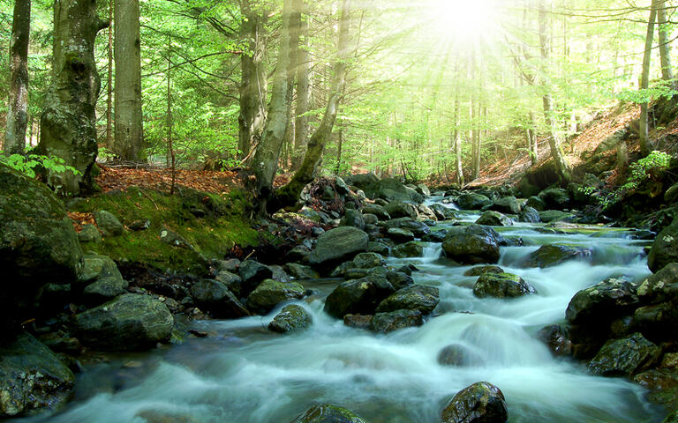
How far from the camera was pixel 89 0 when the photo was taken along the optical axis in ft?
18.3

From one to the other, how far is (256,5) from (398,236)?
25.3 feet

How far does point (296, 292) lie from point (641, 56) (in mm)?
24972

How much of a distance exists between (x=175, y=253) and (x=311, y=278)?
2494 mm

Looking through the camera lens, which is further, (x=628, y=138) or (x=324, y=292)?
(x=628, y=138)

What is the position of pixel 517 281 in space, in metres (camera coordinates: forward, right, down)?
(6.00, 2.76, 1.08)

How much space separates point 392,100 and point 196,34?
6413mm

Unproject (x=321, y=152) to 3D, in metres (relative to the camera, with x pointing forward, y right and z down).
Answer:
(10.09, -0.45, -1.52)

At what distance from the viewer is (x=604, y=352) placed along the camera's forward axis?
3.92 meters

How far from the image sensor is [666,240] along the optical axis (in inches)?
201

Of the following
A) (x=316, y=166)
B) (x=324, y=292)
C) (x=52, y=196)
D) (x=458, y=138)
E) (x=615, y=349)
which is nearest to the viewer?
(x=52, y=196)

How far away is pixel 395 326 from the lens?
5.04m

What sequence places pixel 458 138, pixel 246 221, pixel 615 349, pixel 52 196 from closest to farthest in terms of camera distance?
pixel 52 196
pixel 615 349
pixel 246 221
pixel 458 138

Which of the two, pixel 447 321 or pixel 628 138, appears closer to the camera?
pixel 447 321

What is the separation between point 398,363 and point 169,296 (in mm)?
3198

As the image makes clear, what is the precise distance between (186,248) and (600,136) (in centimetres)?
1741

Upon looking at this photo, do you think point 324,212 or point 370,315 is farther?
point 324,212

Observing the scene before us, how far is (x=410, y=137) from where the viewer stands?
19.5 m

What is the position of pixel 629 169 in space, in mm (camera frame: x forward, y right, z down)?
(11562, 8649, -1247)

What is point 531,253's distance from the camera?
7883 mm

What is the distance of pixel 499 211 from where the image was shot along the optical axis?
14453 mm

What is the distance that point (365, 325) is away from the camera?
208 inches

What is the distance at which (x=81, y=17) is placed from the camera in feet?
18.1
